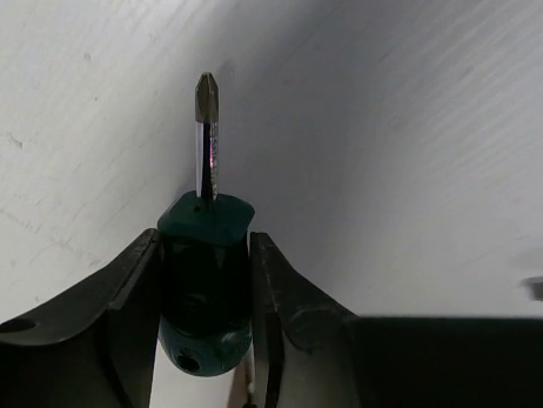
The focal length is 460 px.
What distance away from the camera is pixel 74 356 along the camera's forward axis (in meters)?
0.06

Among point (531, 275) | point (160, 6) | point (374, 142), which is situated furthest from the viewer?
point (531, 275)

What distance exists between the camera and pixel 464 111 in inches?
5.56

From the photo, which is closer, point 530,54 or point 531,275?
point 530,54

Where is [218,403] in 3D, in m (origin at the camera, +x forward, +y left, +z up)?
(0.225, 0.026, -0.097)

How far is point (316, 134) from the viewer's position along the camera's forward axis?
0.15m

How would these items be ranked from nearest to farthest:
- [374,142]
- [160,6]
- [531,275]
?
[160,6] < [374,142] < [531,275]

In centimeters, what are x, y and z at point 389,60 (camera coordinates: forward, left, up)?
(13.4, -3.3, 4.1)

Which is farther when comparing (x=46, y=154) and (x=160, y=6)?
(x=46, y=154)

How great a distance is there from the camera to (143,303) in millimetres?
115

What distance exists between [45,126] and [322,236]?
103 mm

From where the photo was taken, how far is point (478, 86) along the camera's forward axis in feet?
0.45

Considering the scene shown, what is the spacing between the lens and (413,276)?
0.579ft

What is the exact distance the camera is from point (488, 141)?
0.15 m

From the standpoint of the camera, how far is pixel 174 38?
13.1 centimetres

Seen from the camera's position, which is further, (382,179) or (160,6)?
(382,179)

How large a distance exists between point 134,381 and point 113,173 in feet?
0.25

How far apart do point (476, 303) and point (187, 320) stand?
0.11 m

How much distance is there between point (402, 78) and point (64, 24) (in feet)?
0.33

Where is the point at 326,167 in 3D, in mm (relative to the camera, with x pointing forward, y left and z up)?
(153, -17, 12)

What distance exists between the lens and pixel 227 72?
0.14m
